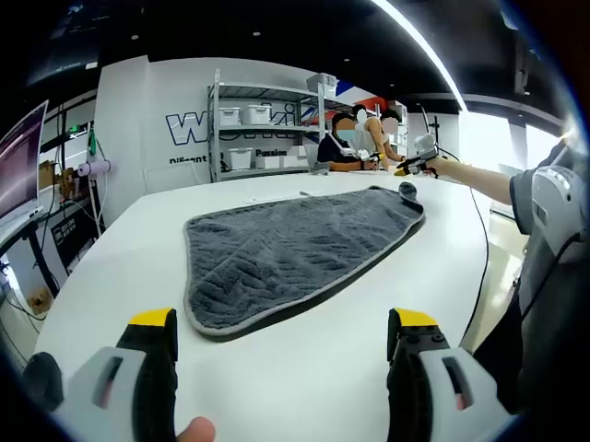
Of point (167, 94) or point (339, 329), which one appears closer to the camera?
point (339, 329)

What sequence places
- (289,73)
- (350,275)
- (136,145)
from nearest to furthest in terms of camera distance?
(350,275) < (136,145) < (289,73)

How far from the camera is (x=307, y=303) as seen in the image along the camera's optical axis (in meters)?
0.19

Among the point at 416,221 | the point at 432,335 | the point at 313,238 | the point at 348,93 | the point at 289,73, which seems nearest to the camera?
the point at 432,335

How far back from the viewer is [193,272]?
0.21 m

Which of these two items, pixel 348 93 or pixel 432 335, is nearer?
pixel 432 335

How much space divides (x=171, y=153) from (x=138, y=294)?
295.8cm

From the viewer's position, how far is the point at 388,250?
0.934 ft

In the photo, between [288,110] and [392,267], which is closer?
[392,267]

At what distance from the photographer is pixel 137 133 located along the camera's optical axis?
1.92 m

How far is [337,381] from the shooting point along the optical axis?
10.3 cm

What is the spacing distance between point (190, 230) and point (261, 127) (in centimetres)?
238.7

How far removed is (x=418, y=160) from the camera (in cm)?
55.0

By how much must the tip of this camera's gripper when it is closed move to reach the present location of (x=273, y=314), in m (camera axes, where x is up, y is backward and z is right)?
(-0.037, -0.050, -0.016)

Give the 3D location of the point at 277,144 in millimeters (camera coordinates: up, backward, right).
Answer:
(1440, -3306, -280)

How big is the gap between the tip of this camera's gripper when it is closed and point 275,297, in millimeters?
60

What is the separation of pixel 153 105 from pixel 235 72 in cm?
147.2

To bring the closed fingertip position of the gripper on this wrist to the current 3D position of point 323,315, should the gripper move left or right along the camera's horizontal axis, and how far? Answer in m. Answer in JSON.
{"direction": "right", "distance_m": 0.032}

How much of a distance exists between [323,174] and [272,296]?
120.8cm

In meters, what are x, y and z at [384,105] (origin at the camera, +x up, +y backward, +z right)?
(3.531, -4.546, 2.746)

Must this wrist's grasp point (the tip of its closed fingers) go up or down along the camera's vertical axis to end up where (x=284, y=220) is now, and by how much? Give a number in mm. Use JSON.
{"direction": "up", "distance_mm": 57}

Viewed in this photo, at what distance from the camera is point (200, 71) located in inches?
85.22

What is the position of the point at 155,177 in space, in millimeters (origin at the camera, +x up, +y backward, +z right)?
(494, -1647, -1447)

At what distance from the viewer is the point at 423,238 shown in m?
0.32

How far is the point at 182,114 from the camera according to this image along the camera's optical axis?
90.40 inches

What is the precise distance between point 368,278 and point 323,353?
12.1 centimetres

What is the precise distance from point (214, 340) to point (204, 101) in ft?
10.94
